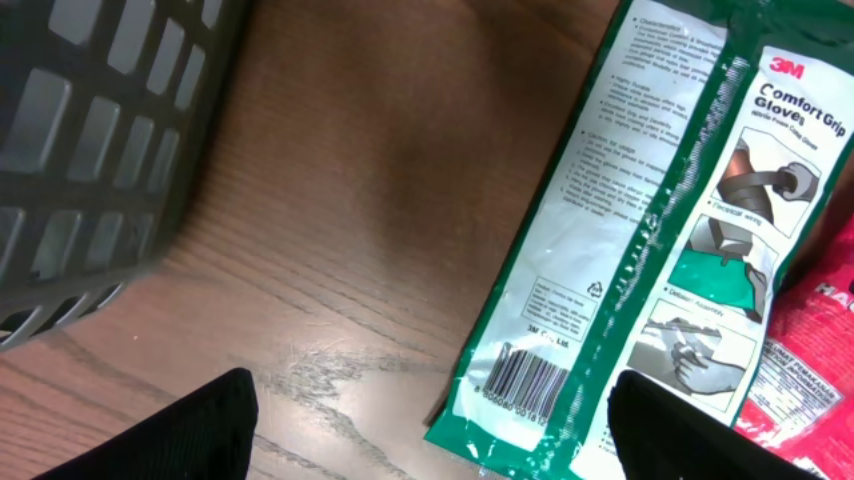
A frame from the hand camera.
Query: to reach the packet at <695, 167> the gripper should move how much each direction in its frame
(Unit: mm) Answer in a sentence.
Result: The displacement from the fingertips to the packet at <695, 167> in the end-effector frame is 133mm right, 11mm up and 138mm forward.
